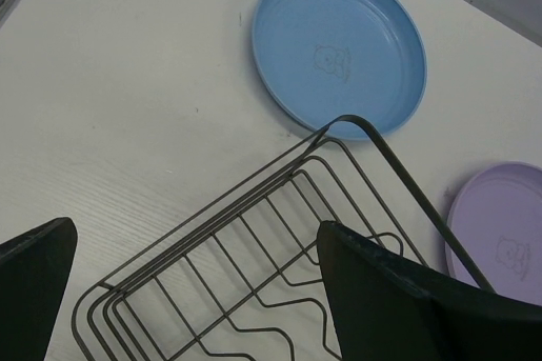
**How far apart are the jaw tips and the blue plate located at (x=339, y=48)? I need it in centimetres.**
36.8 cm

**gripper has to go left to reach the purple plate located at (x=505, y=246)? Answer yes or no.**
no

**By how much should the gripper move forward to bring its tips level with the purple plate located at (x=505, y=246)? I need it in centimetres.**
14.3 cm

